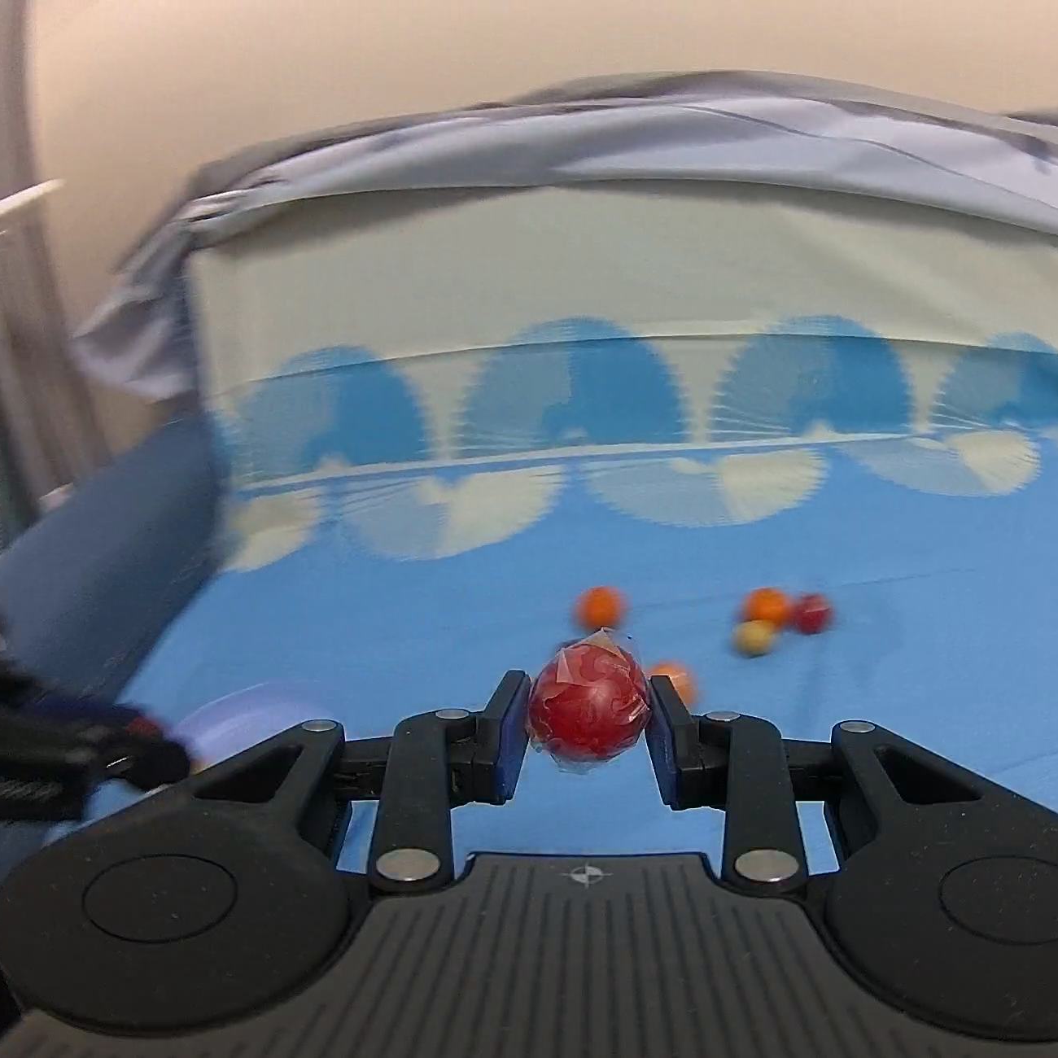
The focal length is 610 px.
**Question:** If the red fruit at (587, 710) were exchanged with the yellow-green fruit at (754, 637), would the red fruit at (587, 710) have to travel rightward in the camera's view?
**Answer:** Yes

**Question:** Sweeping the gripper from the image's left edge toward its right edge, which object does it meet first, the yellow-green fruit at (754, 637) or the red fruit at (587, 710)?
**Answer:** The red fruit

